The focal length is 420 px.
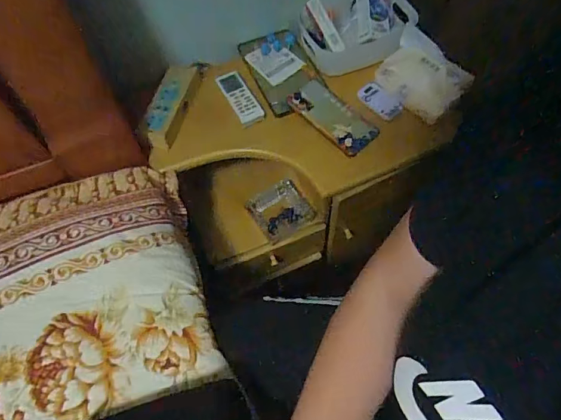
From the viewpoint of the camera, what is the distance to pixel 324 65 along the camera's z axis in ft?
2.66

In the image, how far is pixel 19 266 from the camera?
0.58 meters

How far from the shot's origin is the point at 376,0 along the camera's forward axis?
2.582 ft

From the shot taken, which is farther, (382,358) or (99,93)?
(99,93)

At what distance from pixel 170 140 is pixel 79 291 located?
1.007 ft

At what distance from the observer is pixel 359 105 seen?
0.77 meters

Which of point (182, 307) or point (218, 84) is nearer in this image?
point (182, 307)

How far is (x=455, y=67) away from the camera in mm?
732

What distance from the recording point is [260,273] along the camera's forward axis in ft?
3.04

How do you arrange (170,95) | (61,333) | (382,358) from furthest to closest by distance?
(170,95)
(61,333)
(382,358)

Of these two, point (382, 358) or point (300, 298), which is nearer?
point (382, 358)

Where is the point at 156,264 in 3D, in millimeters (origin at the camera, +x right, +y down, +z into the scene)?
(-176, 77, 592)

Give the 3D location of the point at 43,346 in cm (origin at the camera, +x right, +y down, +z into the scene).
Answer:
(-30.5, 17.6, 53.9)

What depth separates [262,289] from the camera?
3.057 feet

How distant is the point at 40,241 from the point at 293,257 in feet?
1.64

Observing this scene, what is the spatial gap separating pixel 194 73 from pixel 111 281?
405 millimetres

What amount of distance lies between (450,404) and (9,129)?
2.028 feet

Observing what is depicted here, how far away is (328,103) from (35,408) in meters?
0.63

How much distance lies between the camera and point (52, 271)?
1.892 feet

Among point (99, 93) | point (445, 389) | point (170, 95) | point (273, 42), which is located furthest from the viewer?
point (273, 42)

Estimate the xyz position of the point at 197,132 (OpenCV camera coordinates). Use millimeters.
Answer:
(-153, -143, 778)

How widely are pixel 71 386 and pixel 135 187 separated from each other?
0.30m

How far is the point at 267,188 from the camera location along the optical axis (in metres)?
0.87
